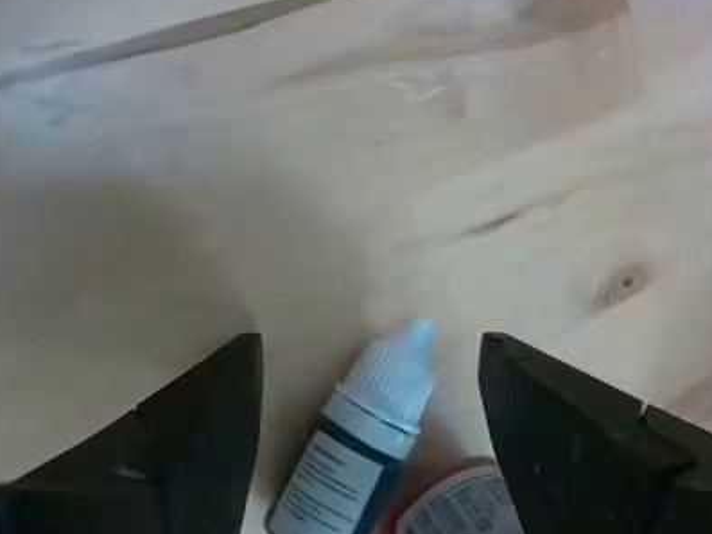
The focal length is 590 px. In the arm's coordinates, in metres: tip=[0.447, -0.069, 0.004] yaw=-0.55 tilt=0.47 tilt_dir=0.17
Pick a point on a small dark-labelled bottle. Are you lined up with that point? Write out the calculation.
Small dark-labelled bottle: at (350, 452)
Where the gripper would land: (384, 364)
Gap right in the image ≈ -0.009 m
Gap up in the image ≈ -0.014 m
Image right, in the arm's axes = (cos(yaw), sin(yaw)) = (cos(-0.55), sin(-0.55)) = (0.853, -0.523)
Image up, in the arm's axes = (-sin(yaw), cos(yaw)) = (0.523, 0.853)
Move = gap right · image right + gap up · image up = -0.009 · (0.853, -0.523) + (-0.014) · (0.523, 0.853) = (-0.015, -0.007) m
Goal = tip + move = (0.447, -0.069) + (-0.015, -0.007) = (0.432, -0.076) m
Distance to move = √((-0.015)² + (-0.007)²) = 0.017 m
Lined up (within 0.02 m)? 0.017 < 0.02, so yes
